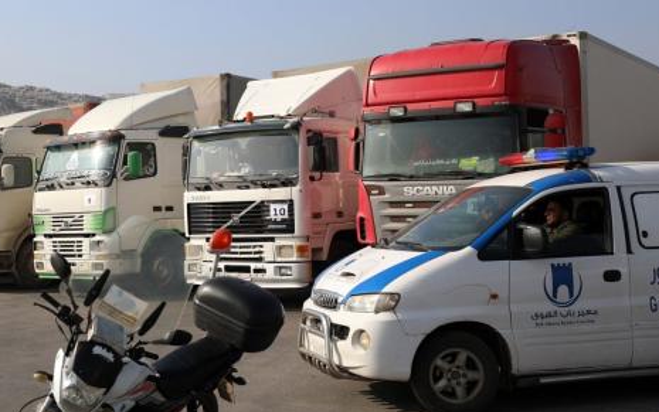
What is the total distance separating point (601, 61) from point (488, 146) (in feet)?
7.69

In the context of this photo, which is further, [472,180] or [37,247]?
[37,247]

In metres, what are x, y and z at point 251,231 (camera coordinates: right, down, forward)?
(-1.12, 0.36, 13.00)

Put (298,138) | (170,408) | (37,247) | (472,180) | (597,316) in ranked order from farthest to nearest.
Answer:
(37,247)
(298,138)
(472,180)
(597,316)
(170,408)

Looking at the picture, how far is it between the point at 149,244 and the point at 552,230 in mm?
9147

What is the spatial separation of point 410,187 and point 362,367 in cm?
476

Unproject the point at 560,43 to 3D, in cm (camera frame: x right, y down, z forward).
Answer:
(289, -206, 1186)

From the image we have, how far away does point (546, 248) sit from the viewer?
7.24 meters

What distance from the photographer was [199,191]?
13.4 meters

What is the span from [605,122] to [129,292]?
8802 mm

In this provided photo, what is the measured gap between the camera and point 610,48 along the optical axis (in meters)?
12.5

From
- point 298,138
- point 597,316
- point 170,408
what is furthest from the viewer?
point 298,138

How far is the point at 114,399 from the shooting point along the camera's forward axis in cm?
448

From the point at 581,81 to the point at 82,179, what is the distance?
8003 mm

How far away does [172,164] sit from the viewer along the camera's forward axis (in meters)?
15.4

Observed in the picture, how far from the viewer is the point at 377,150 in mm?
11843

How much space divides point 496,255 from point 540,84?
4.81 metres

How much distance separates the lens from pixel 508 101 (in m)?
11.0

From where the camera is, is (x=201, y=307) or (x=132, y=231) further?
(x=132, y=231)

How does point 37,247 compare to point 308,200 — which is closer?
point 308,200

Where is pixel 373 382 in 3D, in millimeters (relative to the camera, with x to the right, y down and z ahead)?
(381, 1581, 8264)

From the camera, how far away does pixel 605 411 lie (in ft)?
23.5

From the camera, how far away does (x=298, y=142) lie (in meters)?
13.0
